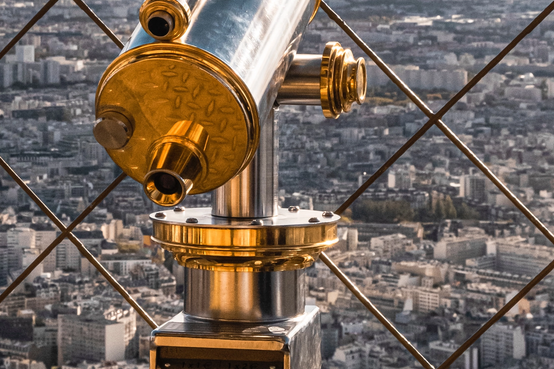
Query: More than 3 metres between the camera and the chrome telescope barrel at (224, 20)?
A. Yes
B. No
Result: B. No
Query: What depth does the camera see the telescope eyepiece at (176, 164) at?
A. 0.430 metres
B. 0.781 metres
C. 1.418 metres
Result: C. 1.418 metres
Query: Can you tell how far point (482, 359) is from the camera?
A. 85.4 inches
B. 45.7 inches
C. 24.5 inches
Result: A. 85.4 inches
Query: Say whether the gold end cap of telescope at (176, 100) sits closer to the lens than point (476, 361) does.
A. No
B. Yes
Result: B. Yes
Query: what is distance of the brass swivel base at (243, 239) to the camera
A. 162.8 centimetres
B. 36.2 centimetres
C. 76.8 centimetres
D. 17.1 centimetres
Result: A. 162.8 centimetres
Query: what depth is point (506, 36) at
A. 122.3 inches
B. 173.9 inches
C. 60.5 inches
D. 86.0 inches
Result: D. 86.0 inches
